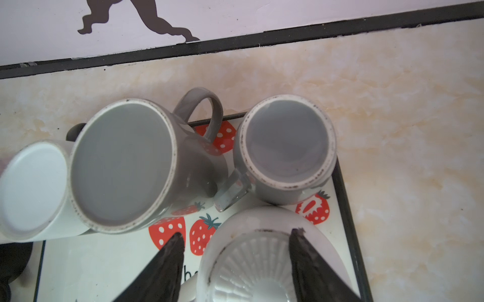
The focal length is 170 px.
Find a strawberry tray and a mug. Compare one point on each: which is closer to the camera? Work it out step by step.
Strawberry tray: at (89, 265), depth: about 20.8 cm
Mug: at (148, 171), depth: about 9.5 cm
Depths: 9.5 < 20.8
Closer to the camera: mug
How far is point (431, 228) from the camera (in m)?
0.158
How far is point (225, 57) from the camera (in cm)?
24.4
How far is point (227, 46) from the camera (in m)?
0.263
